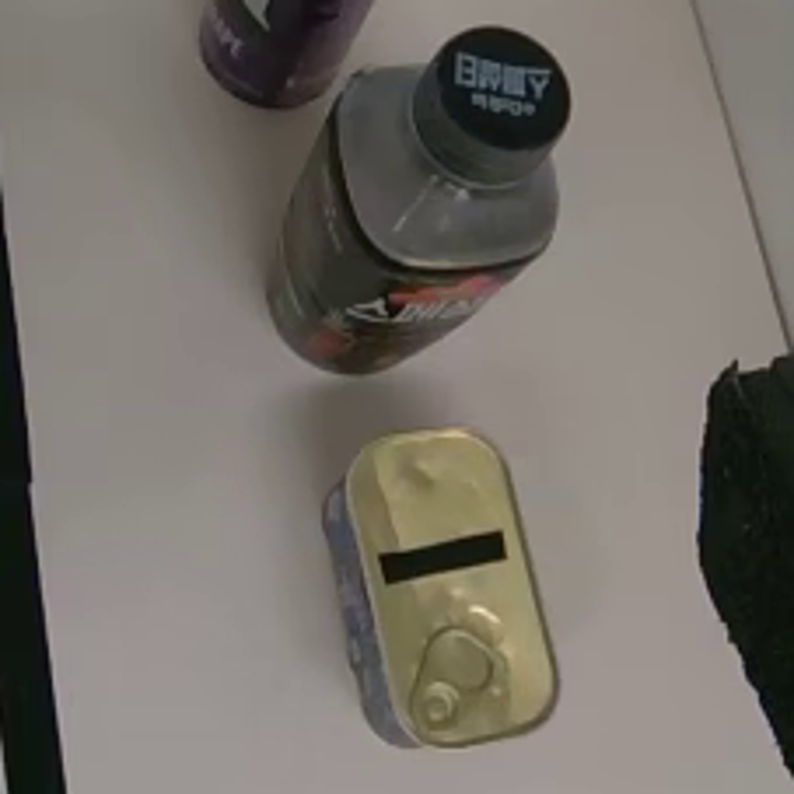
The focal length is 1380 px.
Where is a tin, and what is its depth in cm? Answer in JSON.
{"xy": [445, 589], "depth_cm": 43.9}
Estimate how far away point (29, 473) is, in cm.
46.5
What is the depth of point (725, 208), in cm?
57.1
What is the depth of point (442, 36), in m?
0.565
